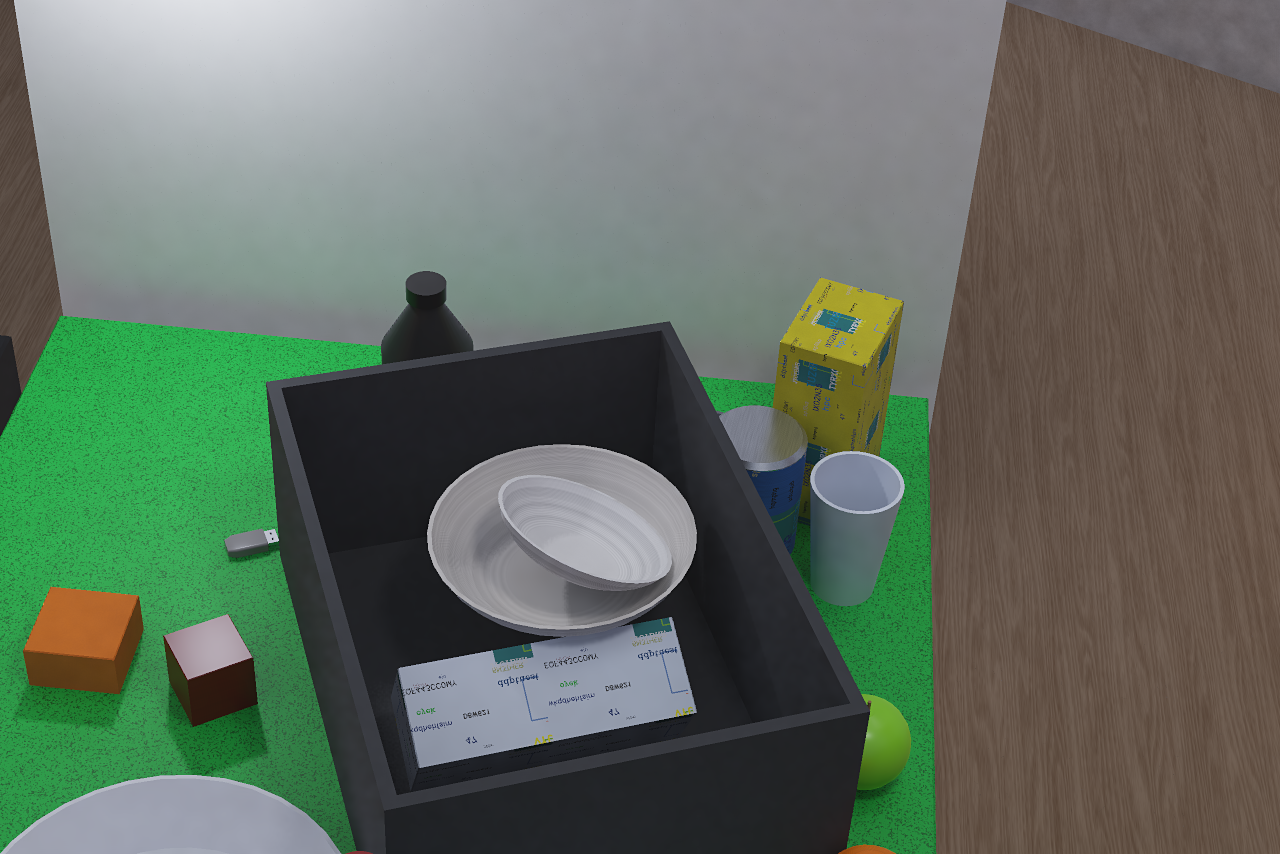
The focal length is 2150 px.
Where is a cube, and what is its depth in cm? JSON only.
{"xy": [210, 670], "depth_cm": 147.3}
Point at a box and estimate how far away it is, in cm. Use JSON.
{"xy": [83, 640], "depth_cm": 150.4}
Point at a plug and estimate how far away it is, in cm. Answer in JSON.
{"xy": [250, 542], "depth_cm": 162.6}
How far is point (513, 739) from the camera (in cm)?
141.6
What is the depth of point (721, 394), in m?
1.80
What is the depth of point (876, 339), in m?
1.59
